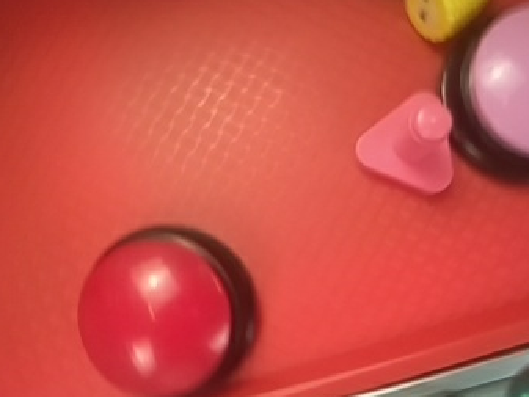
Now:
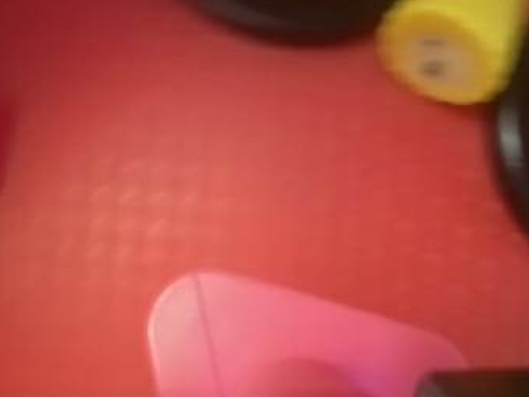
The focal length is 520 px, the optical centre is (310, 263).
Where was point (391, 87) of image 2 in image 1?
[405, 22]
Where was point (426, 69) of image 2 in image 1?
[419, 14]
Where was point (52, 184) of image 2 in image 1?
[216, 1]
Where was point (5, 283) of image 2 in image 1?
[172, 38]
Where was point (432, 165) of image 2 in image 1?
[409, 70]
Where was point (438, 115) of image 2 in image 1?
[423, 46]
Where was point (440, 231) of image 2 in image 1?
[398, 104]
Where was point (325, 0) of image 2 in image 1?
out of view
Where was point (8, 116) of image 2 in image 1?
out of view
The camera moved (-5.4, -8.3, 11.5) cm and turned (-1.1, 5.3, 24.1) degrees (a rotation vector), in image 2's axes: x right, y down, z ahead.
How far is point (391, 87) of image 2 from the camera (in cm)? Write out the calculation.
Match in image 1: (405, 22)
Lens distortion: small
Without the rotation = (405, 22) rotated by (1.1, -5.3, -24.1) degrees = (249, 3)
Parallax in x = 249 − 391 = -142 px
Pixels from centre = 249 − 310 = -61 px
Depth = (focal length × move right − pixels from centre × move ahead) ÷ parallax = (520 × (-5.4) − (-61) × 11.5) ÷ (-142) = (-2808 − (-701.5)) ÷ (-142) = -2106.5 ÷ (-142) = 14.8 cm
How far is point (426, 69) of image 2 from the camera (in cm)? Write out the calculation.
Match in image 1: (419, 14)
Lens distortion: small
Without the rotation = (419, 14) rotated by (1.1, -5.3, -24.1) degrees = (259, -10)
Parallax in x = 259 − 426 = -167 px
Pixels from centre = 259 − 310 = -51 px
Depth = (focal length × move right − pixels from centre × move ahead) ÷ parallax = (520 × (-5.4) − (-51) × 11.5) ÷ (-167) = (-2808 − (-586.5)) ÷ (-167) = -2221.5 ÷ (-167) = 13.3 cm
